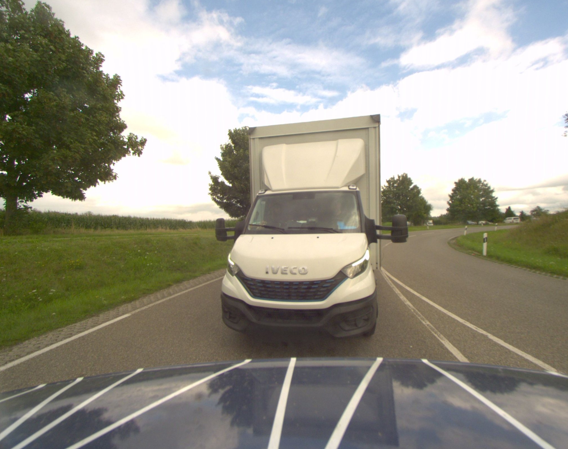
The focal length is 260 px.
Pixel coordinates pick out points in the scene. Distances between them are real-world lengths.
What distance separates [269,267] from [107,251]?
26.3 feet

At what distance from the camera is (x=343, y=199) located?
12.9 feet

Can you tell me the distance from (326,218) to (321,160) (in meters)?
1.06

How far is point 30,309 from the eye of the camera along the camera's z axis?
5.54 metres

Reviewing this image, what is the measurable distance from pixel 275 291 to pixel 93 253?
8056 mm

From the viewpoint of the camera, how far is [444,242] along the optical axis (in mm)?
19107

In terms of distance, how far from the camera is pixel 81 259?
7.75 m

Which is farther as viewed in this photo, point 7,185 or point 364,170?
point 7,185

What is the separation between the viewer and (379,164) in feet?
15.0

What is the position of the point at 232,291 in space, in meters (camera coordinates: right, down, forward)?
(-0.59, 0.79, 3.00)

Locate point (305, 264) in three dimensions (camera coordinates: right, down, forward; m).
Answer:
(0.27, 0.46, 2.92)

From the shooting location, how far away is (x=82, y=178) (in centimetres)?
1311

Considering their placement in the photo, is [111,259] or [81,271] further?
[111,259]

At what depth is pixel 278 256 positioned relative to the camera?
3.13m

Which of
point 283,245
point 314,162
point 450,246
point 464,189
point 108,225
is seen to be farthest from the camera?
point 464,189

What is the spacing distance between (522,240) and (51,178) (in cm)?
2625

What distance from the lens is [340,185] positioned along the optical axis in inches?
159

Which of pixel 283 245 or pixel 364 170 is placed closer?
pixel 283 245

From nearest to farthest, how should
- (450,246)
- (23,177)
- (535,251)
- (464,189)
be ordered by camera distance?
(23,177), (535,251), (450,246), (464,189)

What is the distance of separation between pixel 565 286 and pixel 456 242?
567 inches

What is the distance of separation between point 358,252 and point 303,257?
0.71 meters

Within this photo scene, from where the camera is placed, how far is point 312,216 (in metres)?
4.73

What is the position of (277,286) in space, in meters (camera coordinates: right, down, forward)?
(-0.05, 0.67, 2.76)
